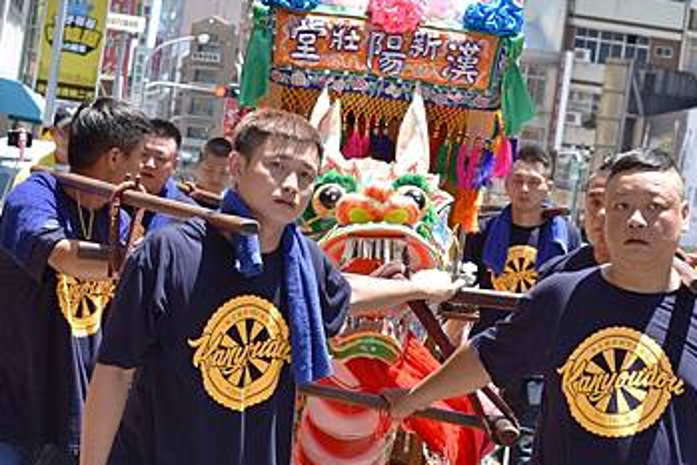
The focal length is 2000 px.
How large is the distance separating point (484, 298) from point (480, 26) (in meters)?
5.61

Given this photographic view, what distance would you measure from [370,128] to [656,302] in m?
6.64

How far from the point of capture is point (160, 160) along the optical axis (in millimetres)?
8237

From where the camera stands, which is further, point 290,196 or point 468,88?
point 468,88

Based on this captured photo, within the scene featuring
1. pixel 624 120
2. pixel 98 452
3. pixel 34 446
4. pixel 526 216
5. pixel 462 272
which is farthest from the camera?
pixel 624 120

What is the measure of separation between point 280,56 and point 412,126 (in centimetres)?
231

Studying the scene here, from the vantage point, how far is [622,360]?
4.74 m

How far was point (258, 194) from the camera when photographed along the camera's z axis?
5.07m

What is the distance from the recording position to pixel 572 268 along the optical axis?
689cm

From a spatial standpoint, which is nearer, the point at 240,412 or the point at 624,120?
the point at 240,412

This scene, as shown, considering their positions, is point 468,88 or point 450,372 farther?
point 468,88

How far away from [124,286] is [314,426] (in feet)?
8.05

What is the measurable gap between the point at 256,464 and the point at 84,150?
1613 millimetres

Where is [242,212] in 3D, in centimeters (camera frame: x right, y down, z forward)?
(-27, -5, 509)

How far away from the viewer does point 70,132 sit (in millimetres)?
6234

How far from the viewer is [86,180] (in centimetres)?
593

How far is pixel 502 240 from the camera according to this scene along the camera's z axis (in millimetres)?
10194

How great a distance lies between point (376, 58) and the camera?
436 inches

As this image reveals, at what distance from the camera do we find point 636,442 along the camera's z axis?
4.68 metres

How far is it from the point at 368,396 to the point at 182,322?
1028 millimetres

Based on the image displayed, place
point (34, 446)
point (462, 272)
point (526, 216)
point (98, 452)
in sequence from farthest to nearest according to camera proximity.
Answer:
point (526, 216), point (462, 272), point (34, 446), point (98, 452)

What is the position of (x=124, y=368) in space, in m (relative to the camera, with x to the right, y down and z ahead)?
(-0.55, 0.33, 4.88)

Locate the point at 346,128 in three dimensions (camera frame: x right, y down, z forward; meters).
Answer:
(-0.01, -0.58, 11.22)
